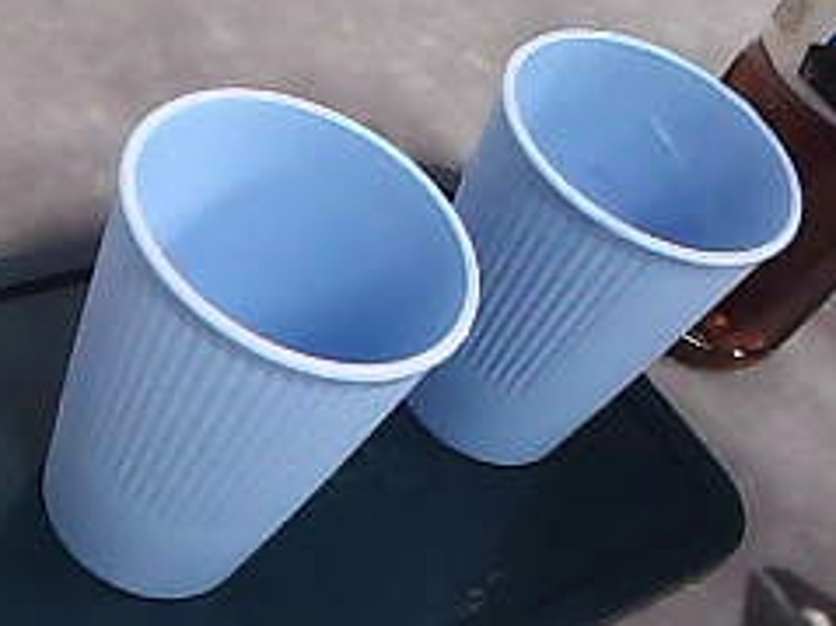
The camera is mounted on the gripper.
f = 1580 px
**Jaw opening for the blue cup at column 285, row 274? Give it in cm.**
about 7.5 cm

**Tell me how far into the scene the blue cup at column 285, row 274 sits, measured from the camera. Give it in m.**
about 0.392 m

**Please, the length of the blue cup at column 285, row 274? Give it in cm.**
about 12.1 cm

